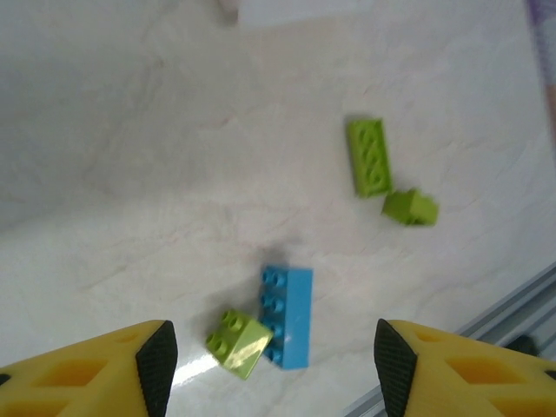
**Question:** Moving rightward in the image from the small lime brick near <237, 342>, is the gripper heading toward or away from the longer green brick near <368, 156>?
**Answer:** toward

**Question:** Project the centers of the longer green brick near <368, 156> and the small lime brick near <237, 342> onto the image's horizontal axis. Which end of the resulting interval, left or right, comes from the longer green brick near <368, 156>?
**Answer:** right

